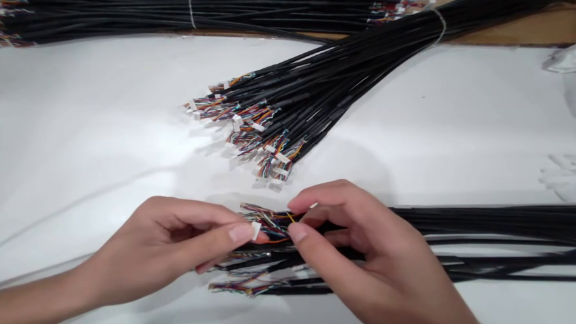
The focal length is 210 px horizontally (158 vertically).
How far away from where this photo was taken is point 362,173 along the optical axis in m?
0.22

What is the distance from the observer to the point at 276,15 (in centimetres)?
24.4

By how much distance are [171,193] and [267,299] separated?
147mm

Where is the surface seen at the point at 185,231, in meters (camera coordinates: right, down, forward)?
(-0.072, 0.064, 0.138)

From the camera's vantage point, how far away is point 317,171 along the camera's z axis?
21.7cm

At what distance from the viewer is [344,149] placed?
0.750ft

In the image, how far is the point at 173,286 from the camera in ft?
0.56

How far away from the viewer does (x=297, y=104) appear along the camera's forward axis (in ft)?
0.69

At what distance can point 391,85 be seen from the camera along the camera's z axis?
26.9 centimetres

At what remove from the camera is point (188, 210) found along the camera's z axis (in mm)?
125

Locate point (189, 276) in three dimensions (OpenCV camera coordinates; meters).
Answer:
(-0.087, 0.133, 0.176)

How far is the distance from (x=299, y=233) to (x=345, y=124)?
0.16 metres

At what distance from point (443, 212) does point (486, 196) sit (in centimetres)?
6.4

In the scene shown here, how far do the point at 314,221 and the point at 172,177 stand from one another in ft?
0.48

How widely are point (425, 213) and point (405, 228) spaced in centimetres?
10.5

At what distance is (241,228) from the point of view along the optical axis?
0.13m

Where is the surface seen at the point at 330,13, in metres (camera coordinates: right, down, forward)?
(0.050, -0.240, 0.254)
